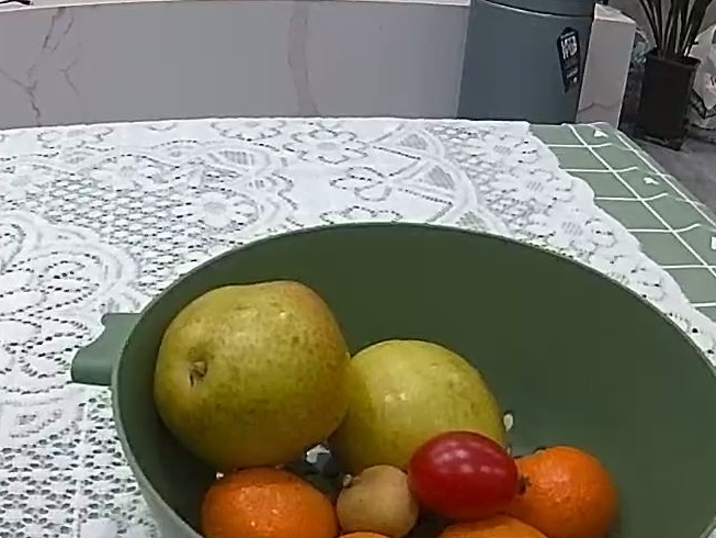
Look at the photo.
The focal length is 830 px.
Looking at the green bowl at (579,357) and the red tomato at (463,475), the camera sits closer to the red tomato.
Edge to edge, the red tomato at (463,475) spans 3.5 cm.
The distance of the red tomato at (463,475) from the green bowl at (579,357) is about 9.3 cm.
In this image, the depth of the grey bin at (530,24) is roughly 140.2 cm.
